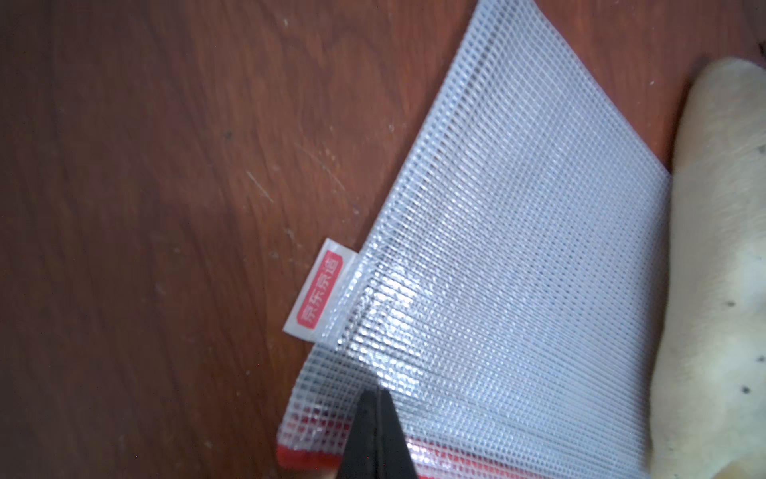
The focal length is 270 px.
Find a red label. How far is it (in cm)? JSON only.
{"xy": [331, 265], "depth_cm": 8.9}
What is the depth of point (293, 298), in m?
0.09
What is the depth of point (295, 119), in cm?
8.3
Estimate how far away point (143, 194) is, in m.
0.07
